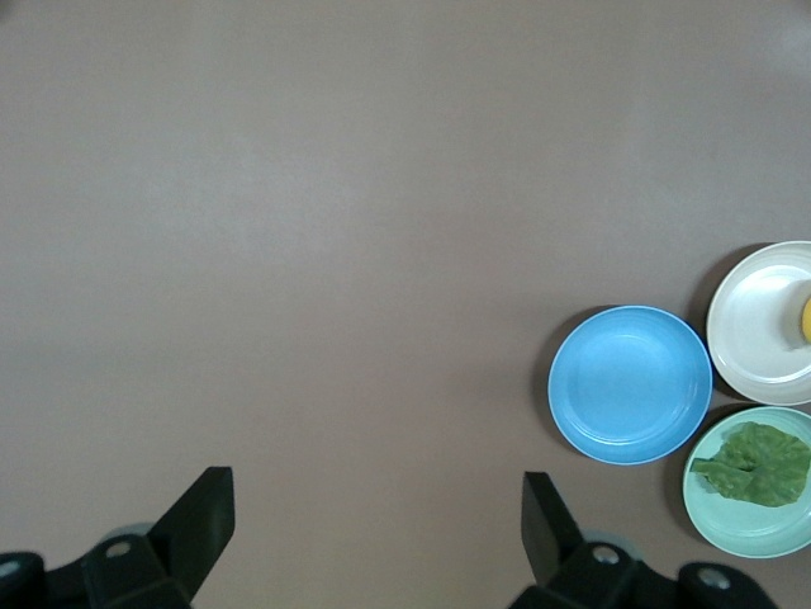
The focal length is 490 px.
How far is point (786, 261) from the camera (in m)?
0.58
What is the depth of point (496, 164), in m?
0.59
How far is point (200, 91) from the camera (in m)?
0.58
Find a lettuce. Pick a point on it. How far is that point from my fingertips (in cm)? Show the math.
Where the fingertips would meet: pixel (378, 495), depth ≈ 16.4 cm
Lettuce: pixel (762, 463), depth ≈ 60.6 cm
Forward = object depth − fingertip depth = 60.6 − 16.4 = 44.2 cm
Right of the fingertips ≈ 44.9 cm
Down from the fingertips ≈ 12.9 cm
Distance = √(forward² + right² + down²) = √(44.2² + 44.9² + 12.9²) = 64.3 cm
